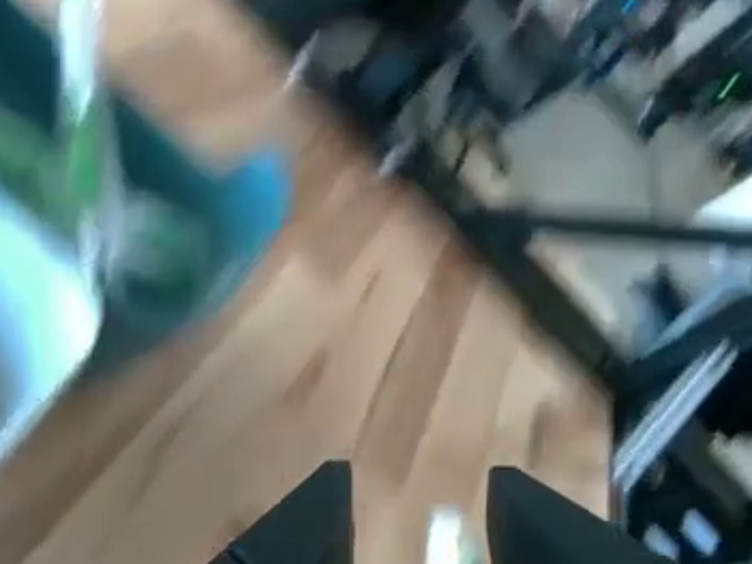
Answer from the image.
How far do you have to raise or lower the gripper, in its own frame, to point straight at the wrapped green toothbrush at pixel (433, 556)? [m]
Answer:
Down 0.170 meters.
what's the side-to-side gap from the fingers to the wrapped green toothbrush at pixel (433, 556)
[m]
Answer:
Right 0.034 meters.
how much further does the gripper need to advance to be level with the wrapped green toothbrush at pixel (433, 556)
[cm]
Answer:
23.6 centimeters.
